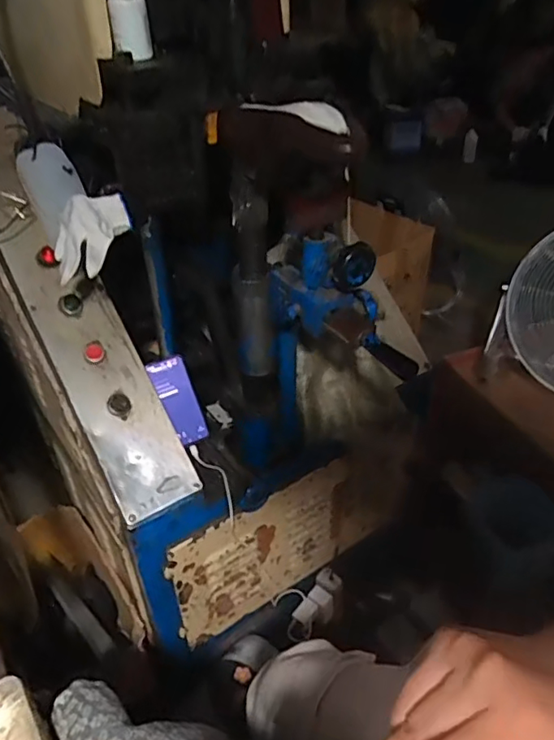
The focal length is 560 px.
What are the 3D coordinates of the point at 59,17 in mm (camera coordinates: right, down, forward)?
(-301, -488, 780)

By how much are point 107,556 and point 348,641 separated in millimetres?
549

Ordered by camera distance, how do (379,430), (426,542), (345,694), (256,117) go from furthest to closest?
(426,542) → (379,430) → (256,117) → (345,694)

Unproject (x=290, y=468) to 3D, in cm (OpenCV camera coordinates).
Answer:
(2.4, 17.8, 101.3)

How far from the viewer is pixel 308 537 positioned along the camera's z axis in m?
1.113

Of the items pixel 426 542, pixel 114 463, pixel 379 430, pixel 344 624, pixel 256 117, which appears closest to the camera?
pixel 256 117

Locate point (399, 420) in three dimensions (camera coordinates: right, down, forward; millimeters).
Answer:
(240, 99, 1103)

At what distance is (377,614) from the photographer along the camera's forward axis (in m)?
1.290

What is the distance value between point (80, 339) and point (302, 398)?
388 mm

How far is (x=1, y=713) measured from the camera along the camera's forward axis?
50.1 cm

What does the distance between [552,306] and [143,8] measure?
1.290 meters

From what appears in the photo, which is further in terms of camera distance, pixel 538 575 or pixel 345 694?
pixel 538 575

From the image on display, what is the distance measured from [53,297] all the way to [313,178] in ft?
1.511

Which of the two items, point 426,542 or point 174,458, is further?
point 426,542

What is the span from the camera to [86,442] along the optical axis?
0.861m

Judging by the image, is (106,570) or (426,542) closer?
(106,570)

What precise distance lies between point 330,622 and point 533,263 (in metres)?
1.110

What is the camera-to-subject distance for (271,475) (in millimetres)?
1011

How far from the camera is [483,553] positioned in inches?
52.92

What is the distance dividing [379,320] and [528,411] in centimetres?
82.1

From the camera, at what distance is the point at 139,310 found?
1.307 meters

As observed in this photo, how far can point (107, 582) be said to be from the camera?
1.115m

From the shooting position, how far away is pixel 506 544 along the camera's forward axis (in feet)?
4.449
